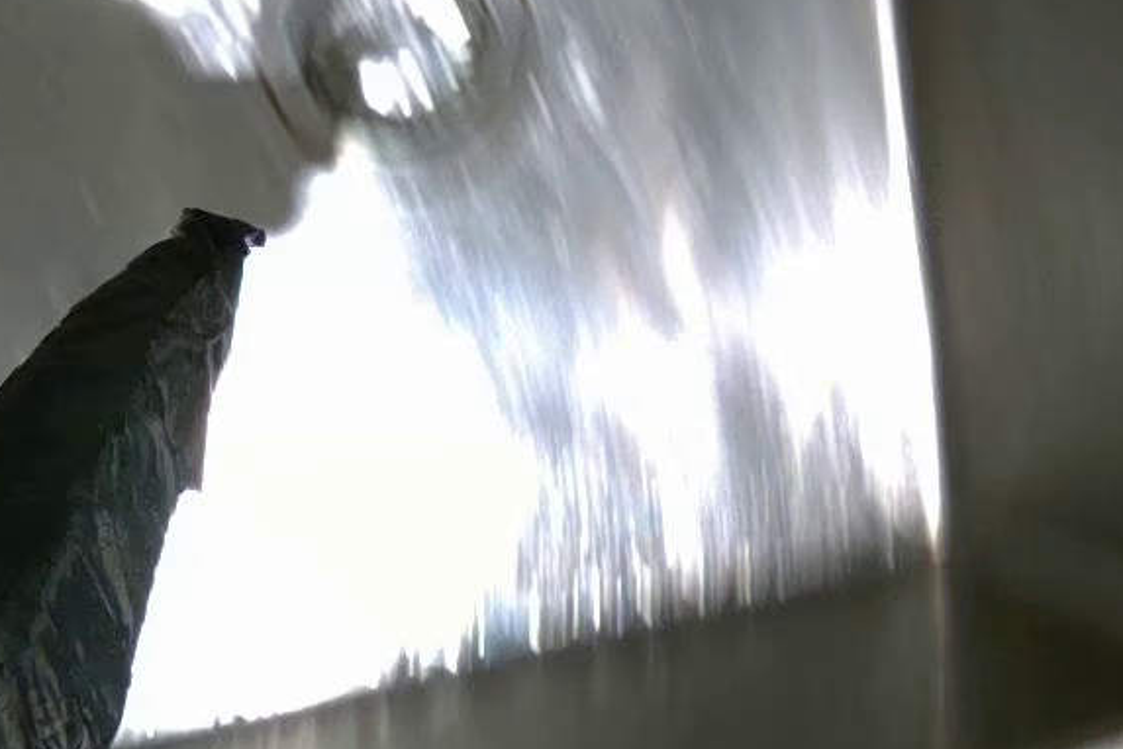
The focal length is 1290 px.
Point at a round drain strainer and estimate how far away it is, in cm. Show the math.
Position in the image: (398, 8)
Endpoints: (271, 25), (524, 38)
Size in the image = sqrt((524 - 271)^2 + (38 - 25)^2) = 253 px
Real size: about 10.4 cm
Depth = focal length * real size / size in the image = 1290 * 10.4 / 253 = 53.0 cm
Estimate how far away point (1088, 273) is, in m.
0.50
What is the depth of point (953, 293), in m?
0.58
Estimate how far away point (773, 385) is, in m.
0.59
